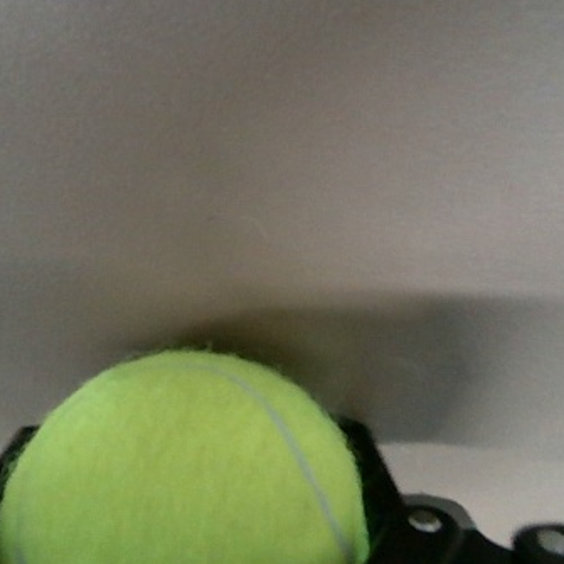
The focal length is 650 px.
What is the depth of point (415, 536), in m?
0.105
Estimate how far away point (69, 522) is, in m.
0.099
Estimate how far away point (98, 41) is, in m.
0.093
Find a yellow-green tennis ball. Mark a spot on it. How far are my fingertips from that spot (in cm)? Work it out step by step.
Where the fingertips would meet: at (195, 448), depth ≈ 16.4 cm
Yellow-green tennis ball: at (191, 485), depth ≈ 10.0 cm
Ahead = object depth − fingertip depth = 10.0 − 16.4 = -6.4 cm
Right of the fingertips ≈ 0.4 cm
Down from the fingertips ≈ -1.7 cm
Straight-line distance = √(ahead² + right² + down²) = √((-6.4)² + 0.4² + (-1.7)²) = 6.6 cm
